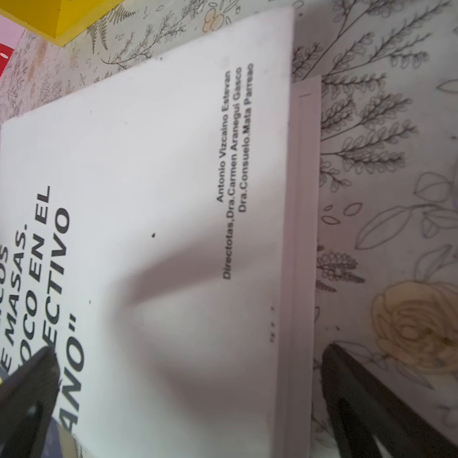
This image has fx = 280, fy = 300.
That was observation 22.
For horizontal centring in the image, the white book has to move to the right.
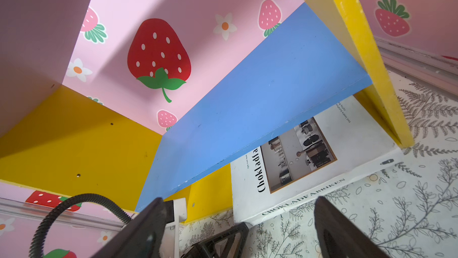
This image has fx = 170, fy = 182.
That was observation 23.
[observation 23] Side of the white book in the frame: right.
